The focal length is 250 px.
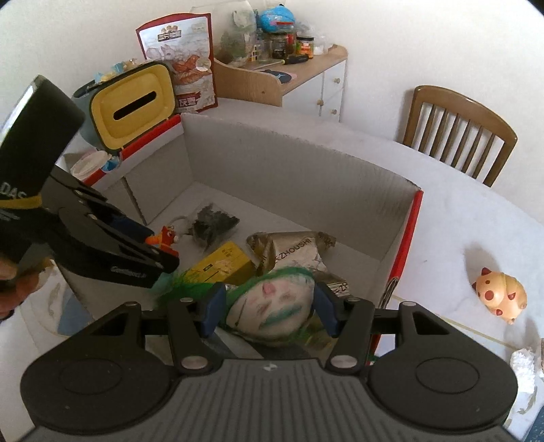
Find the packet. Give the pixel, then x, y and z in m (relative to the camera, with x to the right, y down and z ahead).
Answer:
(289,252), at (0.017, 0.022, 0.221)

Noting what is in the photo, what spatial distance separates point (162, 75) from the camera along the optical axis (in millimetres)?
396

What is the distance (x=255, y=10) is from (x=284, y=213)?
0.915 m

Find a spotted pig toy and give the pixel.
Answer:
(500,296)

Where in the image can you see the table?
(459, 221)

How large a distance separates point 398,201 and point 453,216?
0.629 feet

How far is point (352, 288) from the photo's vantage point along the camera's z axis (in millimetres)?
241

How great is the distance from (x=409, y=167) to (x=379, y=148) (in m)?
0.065

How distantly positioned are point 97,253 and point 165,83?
43.6cm

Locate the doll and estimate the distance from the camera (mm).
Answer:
(269, 309), 125 mm

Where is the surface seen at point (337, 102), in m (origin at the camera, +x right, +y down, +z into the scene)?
(0.273, -0.503, 0.919)

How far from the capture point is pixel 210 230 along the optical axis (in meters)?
0.264

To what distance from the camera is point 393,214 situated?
0.685ft

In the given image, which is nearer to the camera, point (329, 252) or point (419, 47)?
point (329, 252)

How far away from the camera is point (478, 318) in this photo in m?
0.205

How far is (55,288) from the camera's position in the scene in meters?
0.239

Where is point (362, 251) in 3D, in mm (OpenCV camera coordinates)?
(101, 26, 264)

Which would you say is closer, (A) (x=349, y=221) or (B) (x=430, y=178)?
(A) (x=349, y=221)

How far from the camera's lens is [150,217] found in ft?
0.983

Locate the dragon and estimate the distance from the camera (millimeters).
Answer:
(165,238), 243 millimeters

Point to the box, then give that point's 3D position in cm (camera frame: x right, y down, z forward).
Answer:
[296, 170], at (2.6, -5.5, 24.5)

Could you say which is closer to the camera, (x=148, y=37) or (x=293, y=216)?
(x=293, y=216)

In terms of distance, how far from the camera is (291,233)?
24.7 centimetres
